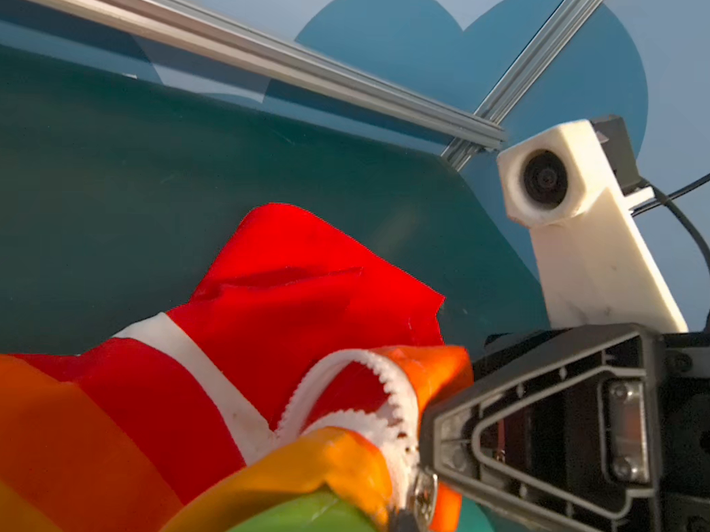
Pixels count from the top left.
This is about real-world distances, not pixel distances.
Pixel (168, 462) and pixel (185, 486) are 0.013 metres apart.
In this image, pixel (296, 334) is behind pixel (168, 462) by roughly 0.069 metres.
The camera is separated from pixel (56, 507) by 0.187 metres.
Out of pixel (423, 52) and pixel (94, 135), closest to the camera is pixel (94, 135).
